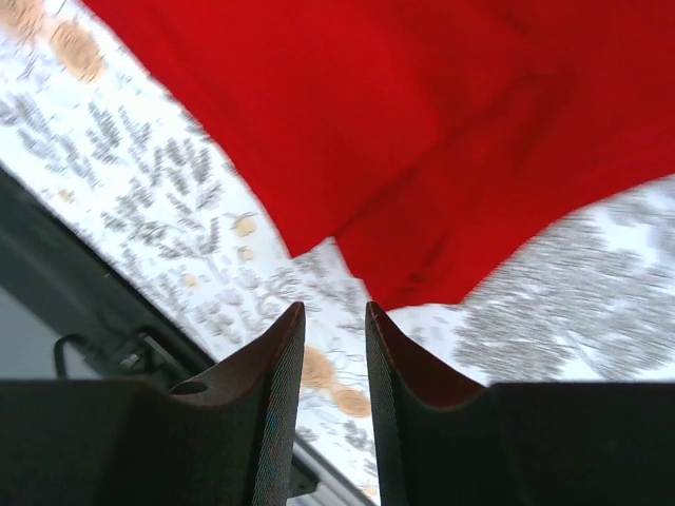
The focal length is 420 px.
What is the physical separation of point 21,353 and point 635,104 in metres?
0.513

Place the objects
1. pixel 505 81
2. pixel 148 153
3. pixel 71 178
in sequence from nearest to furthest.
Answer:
1. pixel 505 81
2. pixel 148 153
3. pixel 71 178

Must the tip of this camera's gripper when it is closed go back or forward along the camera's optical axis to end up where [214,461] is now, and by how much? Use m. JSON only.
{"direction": "back", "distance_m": 0.095}

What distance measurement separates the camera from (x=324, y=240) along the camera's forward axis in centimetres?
21.6

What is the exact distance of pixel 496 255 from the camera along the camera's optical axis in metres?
0.190

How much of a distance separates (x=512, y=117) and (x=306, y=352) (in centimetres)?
18.3

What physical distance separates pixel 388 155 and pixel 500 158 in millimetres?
45

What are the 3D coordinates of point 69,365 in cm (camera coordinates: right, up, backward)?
(-24.3, -9.7, -37.1)

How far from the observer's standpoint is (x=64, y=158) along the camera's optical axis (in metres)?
0.248

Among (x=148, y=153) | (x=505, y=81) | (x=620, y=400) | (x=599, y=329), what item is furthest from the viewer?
(x=148, y=153)

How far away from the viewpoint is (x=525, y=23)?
0.139 metres

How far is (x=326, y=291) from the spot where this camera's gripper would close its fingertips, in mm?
88

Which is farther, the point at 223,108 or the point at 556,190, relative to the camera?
the point at 223,108

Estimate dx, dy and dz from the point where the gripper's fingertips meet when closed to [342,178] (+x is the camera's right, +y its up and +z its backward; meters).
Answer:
(0.003, 0.056, -0.042)

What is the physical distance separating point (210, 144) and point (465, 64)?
5.01 inches

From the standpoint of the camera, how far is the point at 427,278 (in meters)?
0.206

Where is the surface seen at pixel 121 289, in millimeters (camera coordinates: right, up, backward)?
(-158, -23, -301)

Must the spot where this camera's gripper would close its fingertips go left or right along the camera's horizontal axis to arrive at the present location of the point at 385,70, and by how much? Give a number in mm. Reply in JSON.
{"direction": "right", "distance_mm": 20}

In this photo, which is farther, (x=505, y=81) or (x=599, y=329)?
(x=599, y=329)

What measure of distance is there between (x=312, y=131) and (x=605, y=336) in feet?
0.550

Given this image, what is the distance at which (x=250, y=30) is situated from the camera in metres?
0.168

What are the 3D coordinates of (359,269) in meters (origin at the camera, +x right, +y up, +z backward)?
(0.011, -0.006, -0.218)

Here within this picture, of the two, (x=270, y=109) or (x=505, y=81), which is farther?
(x=270, y=109)

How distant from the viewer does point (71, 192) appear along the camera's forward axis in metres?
0.262

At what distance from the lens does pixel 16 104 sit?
0.238m

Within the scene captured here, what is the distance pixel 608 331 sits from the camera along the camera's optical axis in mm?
193

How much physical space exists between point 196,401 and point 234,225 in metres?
0.177
